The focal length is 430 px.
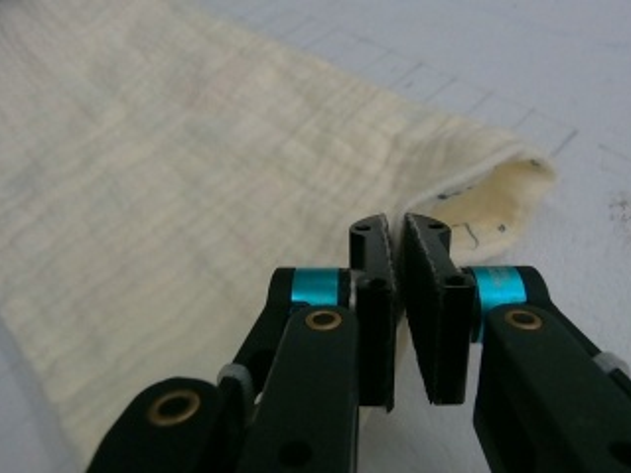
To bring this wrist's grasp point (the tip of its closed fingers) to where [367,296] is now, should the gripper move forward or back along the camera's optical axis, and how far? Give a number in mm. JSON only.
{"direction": "back", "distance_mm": 35}

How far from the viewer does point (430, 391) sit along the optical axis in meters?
0.080

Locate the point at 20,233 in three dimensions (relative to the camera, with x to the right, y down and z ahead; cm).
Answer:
(-11.6, -0.1, 17.8)

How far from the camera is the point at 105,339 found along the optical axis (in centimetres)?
14.2

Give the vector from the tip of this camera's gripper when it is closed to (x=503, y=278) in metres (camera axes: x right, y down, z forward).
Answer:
(0.017, 0.002, -0.034)

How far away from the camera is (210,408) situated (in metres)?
0.054

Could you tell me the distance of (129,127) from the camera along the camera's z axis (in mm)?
209

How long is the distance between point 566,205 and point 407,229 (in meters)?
0.076

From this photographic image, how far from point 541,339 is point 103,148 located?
7.86 inches

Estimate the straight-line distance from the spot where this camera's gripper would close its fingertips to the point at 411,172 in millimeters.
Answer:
54

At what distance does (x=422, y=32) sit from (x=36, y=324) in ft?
0.696

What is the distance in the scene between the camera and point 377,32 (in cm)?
22.4

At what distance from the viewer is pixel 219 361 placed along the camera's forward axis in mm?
123

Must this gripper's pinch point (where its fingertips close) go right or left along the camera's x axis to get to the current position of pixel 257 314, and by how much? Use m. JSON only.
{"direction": "left", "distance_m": 0.036}

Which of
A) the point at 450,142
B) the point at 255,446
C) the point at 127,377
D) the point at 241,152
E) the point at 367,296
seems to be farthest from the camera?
the point at 241,152

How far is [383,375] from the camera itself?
7.8 centimetres

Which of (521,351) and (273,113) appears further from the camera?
(273,113)

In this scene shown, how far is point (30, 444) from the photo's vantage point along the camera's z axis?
126 mm

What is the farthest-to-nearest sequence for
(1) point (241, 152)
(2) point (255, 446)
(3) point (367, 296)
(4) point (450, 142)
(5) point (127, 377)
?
(1) point (241, 152), (4) point (450, 142), (5) point (127, 377), (3) point (367, 296), (2) point (255, 446)

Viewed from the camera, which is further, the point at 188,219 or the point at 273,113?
the point at 273,113

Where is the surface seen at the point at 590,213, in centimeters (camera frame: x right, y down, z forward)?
(9.3, -0.8, 13.7)

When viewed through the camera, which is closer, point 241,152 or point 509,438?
point 509,438

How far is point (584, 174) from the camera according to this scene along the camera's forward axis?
0.147 m

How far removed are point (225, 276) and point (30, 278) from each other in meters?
0.074

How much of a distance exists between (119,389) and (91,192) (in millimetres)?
91

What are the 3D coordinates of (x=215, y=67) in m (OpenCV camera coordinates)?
(-0.051, -0.088, 0.228)

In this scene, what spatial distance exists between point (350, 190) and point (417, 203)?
3.7 centimetres
